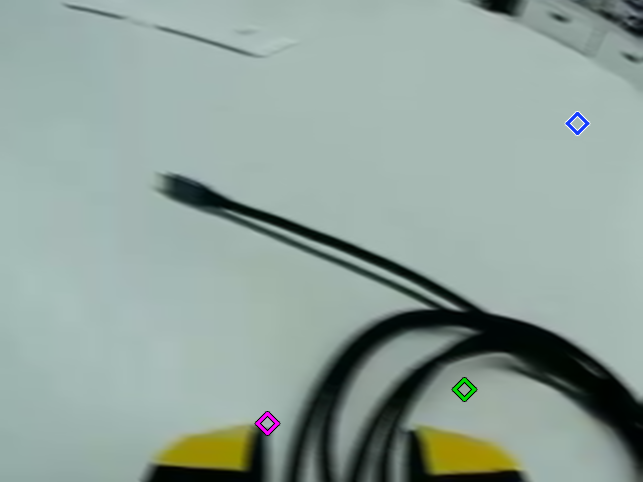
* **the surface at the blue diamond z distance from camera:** 37.9 cm.
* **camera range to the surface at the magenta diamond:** 13.4 cm.
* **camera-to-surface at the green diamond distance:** 15.4 cm.
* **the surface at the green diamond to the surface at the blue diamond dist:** 35.7 cm.
